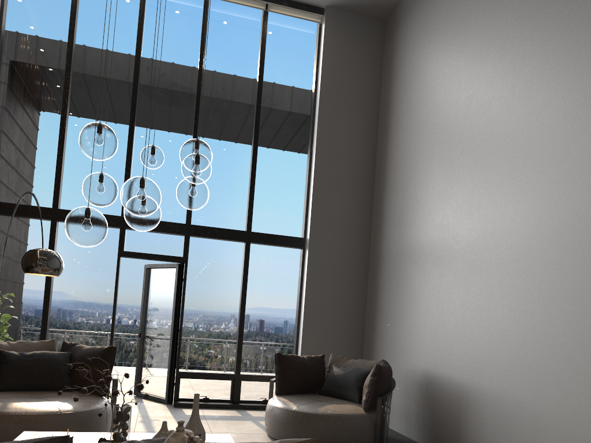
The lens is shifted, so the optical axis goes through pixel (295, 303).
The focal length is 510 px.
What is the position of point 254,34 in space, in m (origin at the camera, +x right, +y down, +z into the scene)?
(-0.61, -3.96, 7.44)

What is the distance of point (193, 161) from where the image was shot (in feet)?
10.0

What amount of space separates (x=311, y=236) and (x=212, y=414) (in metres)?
2.86

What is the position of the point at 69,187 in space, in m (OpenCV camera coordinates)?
(-3.02, -1.55, 6.75)

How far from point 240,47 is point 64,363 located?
516cm

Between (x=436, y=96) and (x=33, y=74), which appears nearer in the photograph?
(x=436, y=96)

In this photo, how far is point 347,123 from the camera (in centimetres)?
750

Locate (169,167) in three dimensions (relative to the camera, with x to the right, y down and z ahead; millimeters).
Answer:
(-1770, -1912, 7091)

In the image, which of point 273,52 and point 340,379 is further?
point 273,52

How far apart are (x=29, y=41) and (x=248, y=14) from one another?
303 centimetres

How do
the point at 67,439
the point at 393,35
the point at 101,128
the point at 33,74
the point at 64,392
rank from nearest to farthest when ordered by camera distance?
the point at 67,439, the point at 101,128, the point at 64,392, the point at 33,74, the point at 393,35

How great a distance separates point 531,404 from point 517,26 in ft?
11.2

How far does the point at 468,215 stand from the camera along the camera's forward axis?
16.9 feet

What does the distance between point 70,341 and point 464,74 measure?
580 centimetres

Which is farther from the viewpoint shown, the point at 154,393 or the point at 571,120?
the point at 154,393

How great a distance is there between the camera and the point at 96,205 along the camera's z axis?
11.5 ft

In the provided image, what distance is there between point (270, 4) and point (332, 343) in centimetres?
502

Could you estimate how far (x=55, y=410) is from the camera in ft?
13.8

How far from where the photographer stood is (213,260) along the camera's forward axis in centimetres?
722

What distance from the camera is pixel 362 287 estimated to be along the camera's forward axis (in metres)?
7.51

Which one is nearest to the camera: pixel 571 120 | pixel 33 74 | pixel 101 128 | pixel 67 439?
pixel 67 439

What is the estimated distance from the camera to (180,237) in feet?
23.3

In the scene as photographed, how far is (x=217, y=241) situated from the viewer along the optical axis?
285 inches
